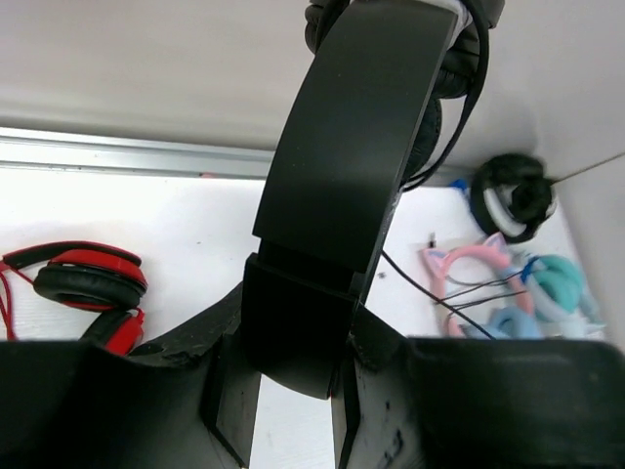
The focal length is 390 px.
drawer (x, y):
Not in frame
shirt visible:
False
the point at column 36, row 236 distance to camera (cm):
38
